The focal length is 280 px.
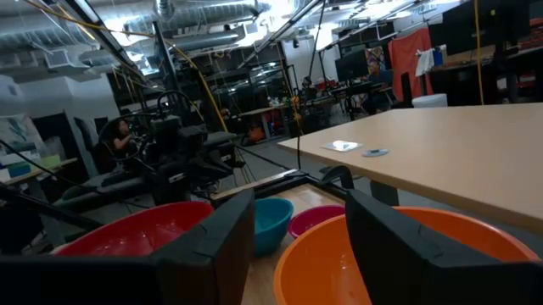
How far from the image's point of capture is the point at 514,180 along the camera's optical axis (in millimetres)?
443

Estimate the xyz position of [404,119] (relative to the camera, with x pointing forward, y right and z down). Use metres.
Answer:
(1.083, 0.518, -0.134)

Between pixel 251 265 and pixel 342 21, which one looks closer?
pixel 251 265

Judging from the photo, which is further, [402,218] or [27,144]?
[27,144]

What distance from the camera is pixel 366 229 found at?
8.6 centimetres

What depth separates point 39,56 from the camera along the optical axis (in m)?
2.63

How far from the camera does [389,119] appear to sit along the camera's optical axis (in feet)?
3.78

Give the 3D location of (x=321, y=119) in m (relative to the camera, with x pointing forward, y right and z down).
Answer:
(3.570, 0.633, -0.450)

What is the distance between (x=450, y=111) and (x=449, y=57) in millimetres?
1700

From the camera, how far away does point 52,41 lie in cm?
245.7

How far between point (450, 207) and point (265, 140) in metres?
3.39

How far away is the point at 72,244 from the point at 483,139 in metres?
0.88

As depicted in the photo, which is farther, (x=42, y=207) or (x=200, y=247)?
(x=42, y=207)

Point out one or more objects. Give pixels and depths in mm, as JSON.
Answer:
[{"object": "orange bowl", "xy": [327, 264], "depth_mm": 342}]

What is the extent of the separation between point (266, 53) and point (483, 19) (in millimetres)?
2831

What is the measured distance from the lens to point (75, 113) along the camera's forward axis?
3.17m

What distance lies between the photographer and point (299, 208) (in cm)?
61.8

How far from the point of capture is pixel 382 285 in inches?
3.02
